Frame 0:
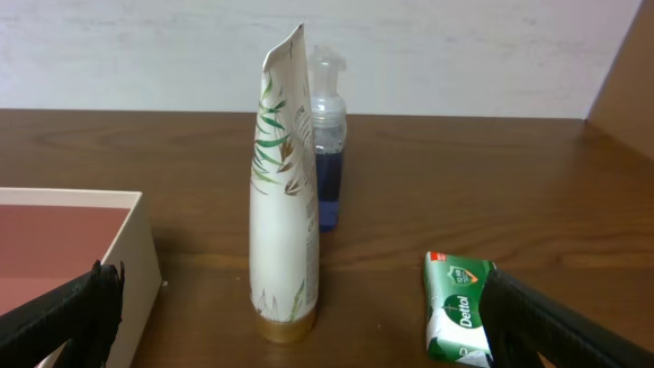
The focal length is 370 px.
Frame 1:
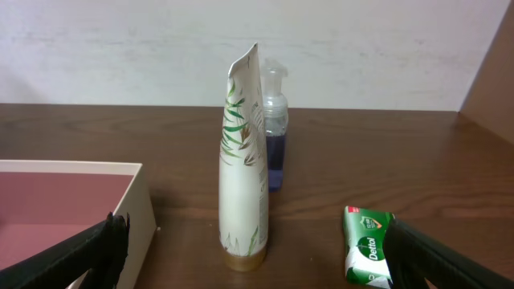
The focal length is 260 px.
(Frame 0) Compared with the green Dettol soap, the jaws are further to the left in the image.
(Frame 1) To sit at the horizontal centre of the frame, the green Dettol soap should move left.
